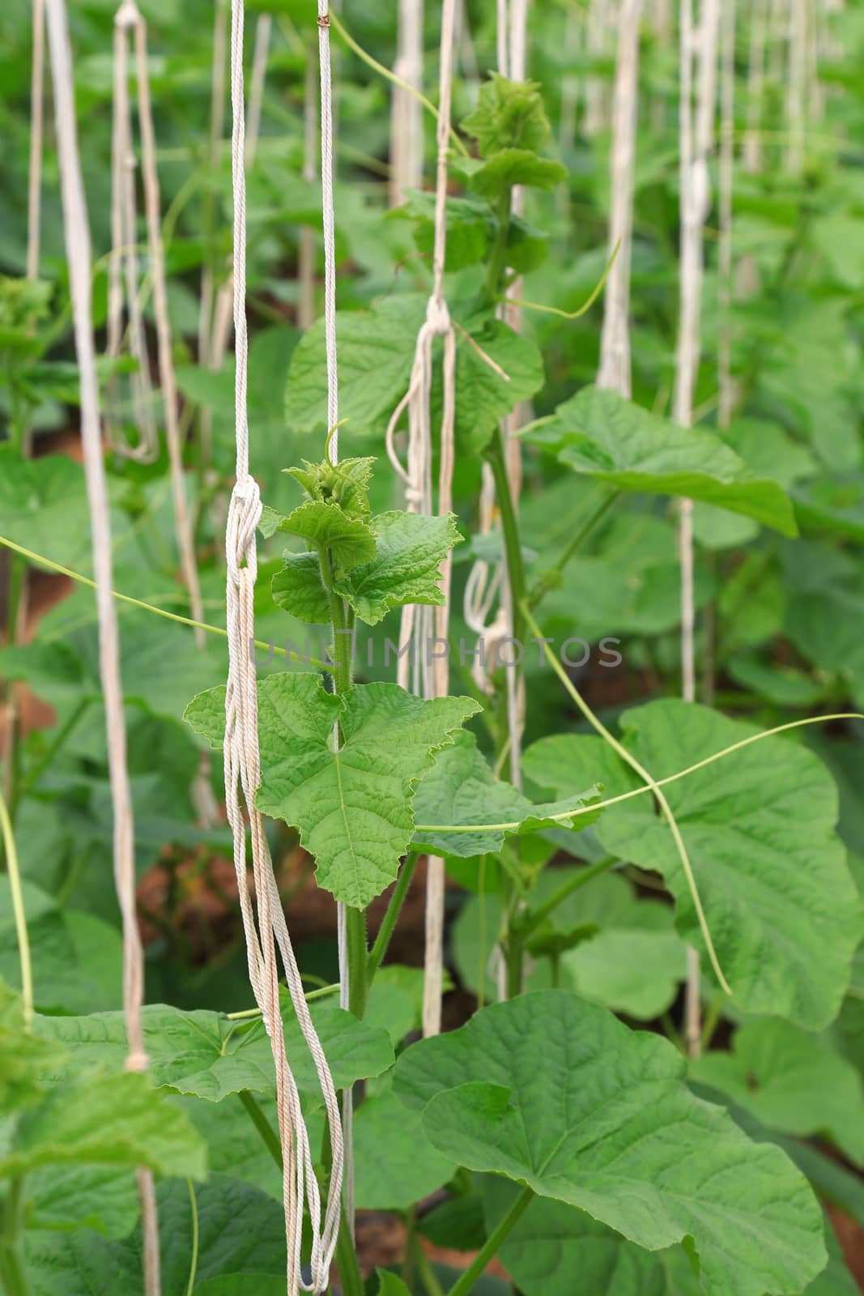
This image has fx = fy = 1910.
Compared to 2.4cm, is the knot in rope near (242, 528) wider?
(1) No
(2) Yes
(1)
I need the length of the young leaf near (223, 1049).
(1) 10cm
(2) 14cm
(2)
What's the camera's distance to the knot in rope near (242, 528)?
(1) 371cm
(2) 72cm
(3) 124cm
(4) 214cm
(2)
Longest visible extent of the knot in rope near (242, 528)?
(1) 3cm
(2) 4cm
(2)
